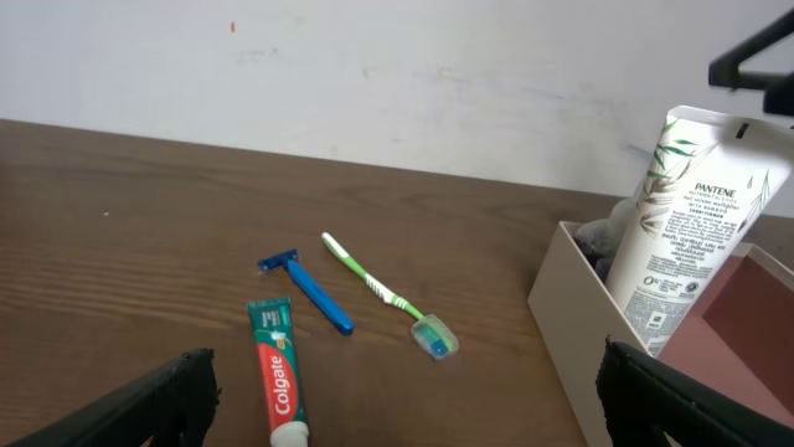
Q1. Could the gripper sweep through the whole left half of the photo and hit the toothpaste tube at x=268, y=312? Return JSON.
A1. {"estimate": "yes"}

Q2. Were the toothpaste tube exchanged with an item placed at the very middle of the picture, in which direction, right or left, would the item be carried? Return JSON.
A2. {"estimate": "left"}

